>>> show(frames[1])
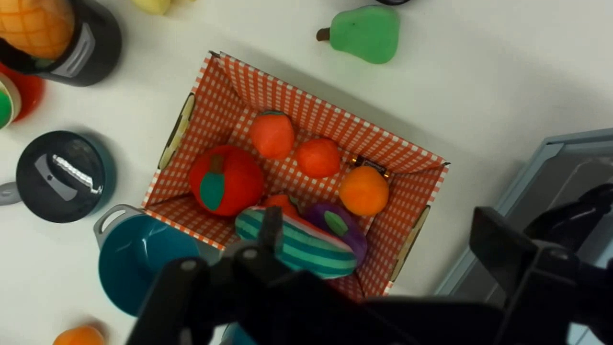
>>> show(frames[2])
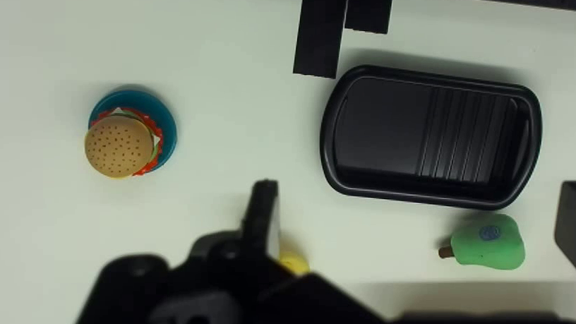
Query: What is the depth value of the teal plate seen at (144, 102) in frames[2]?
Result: 0.589 m
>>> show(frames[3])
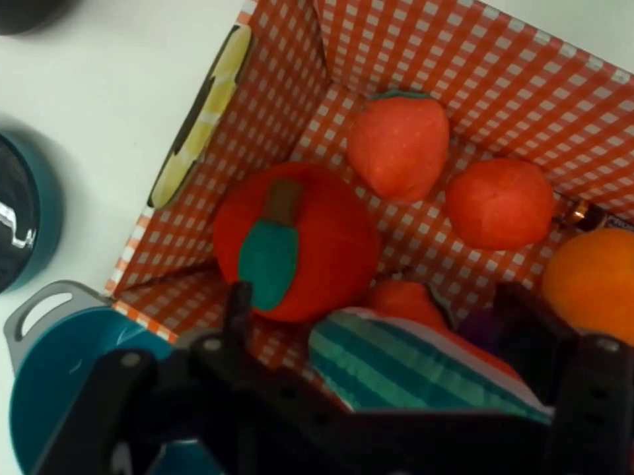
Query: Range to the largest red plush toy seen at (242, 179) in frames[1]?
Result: 0.372 m
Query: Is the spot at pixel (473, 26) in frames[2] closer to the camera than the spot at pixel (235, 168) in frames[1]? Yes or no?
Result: no
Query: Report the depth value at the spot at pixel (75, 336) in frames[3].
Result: 0.251 m
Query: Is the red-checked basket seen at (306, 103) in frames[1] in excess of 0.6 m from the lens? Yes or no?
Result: no
